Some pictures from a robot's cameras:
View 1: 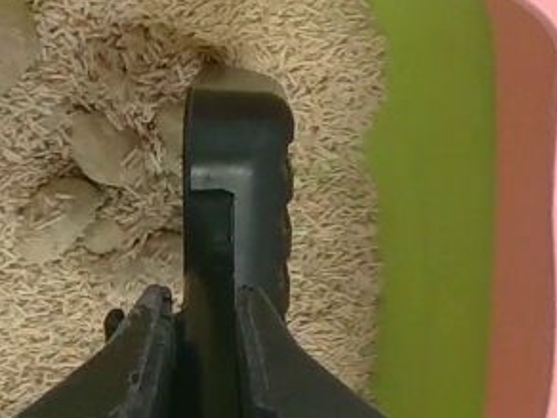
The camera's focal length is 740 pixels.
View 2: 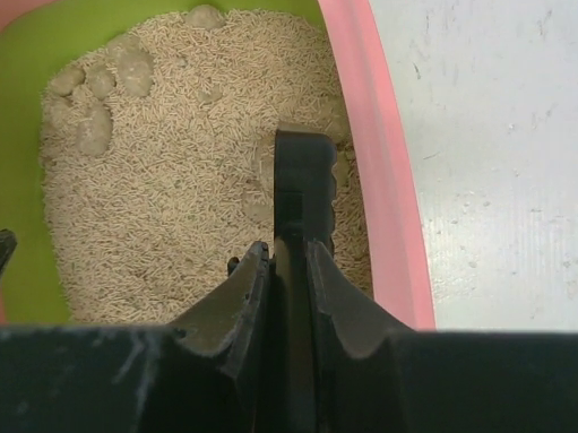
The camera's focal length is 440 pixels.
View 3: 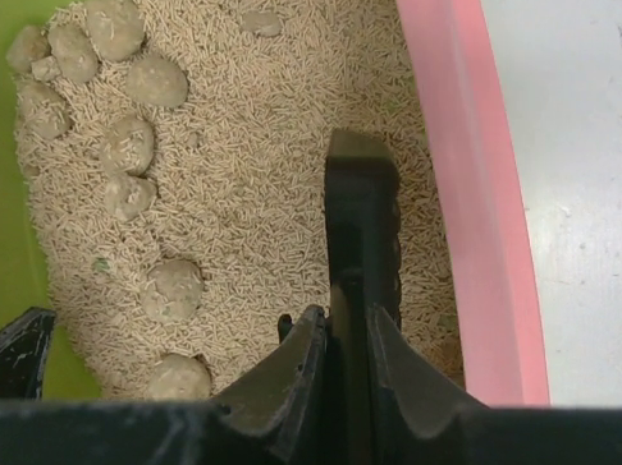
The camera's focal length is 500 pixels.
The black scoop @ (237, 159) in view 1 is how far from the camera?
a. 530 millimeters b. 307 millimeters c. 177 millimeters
c
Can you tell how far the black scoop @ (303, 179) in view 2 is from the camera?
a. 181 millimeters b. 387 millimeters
a
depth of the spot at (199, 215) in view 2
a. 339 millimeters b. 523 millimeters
a
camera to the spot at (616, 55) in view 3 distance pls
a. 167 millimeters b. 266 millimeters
b
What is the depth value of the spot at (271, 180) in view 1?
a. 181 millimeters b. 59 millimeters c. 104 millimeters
a
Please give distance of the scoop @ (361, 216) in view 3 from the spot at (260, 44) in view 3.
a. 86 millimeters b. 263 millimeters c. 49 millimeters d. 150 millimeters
d
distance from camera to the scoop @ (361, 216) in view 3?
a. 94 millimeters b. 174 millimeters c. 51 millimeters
b
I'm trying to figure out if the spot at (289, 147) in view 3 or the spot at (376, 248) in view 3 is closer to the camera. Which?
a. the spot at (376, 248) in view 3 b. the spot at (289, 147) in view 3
a
